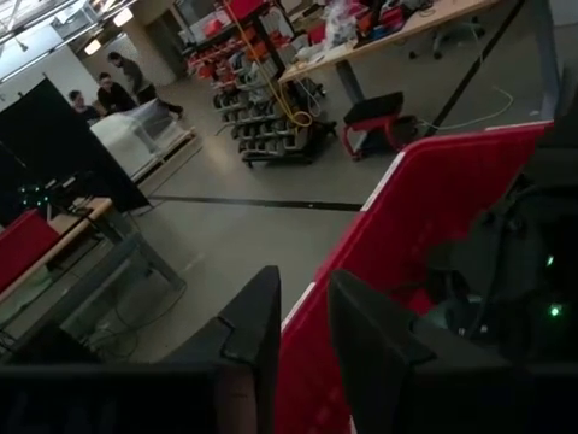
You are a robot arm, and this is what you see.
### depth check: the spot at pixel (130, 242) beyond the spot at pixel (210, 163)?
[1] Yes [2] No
[2]

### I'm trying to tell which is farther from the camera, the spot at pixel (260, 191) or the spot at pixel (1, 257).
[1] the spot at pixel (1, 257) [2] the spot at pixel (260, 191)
[2]

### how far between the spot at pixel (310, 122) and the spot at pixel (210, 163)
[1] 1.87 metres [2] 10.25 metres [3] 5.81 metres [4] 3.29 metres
[1]

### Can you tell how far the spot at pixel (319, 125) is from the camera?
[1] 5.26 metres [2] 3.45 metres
[2]

